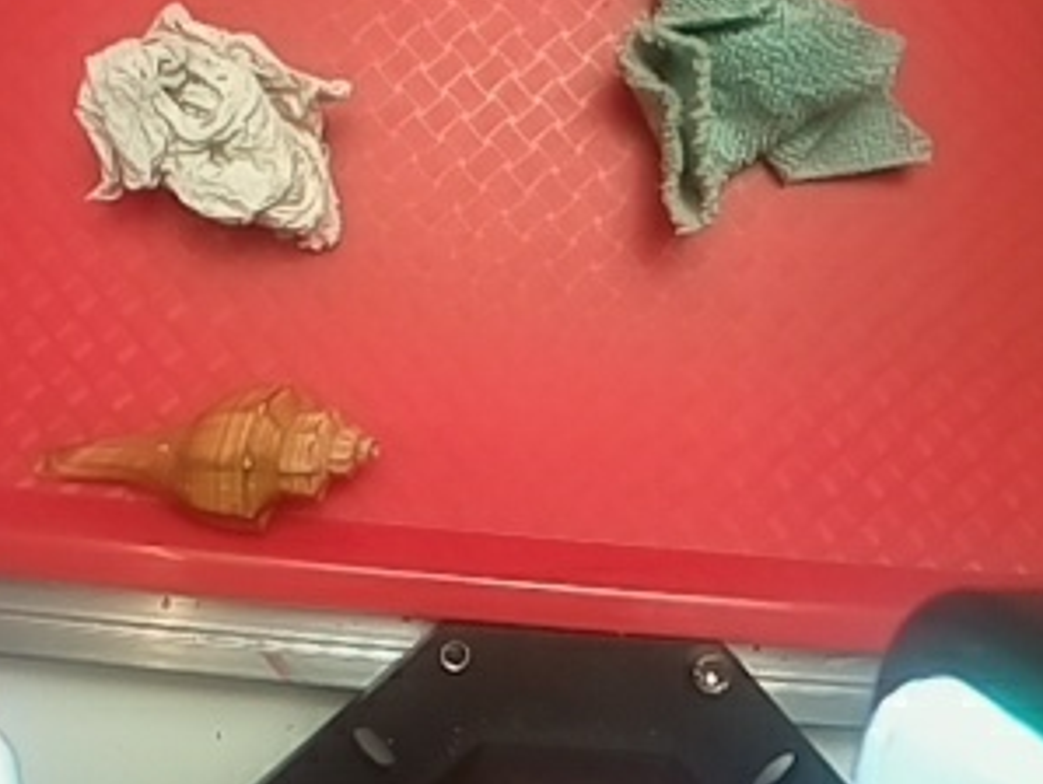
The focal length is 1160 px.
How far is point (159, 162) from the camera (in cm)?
26.6
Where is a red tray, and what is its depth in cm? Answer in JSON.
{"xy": [1020, 369], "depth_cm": 28.6}
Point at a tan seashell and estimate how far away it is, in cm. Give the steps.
Pixel: (232, 456)
Edge pixels: (196, 416), (229, 523)
Apparent size = √((229 - 196)² + (523 - 416)²) = 112 px
Physical size ≈ 2.6 cm
Distance from the camera = focal length · physical size / apparent size = 1160 · 2.6 / 112 = 26.9 cm
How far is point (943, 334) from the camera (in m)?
0.287
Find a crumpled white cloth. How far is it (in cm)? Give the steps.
Pixel: (218, 120)
Edge pixels: (78, 89), (327, 146)
Apparent size = √((327 - 78)² + (146 - 89)²) = 255 px
Physical size ≈ 5.9 cm
Distance from the camera = focal length · physical size / apparent size = 1160 · 5.9 / 255 = 26.8 cm
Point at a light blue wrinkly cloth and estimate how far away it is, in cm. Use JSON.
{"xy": [757, 89], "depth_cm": 27.1}
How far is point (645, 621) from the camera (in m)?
0.273
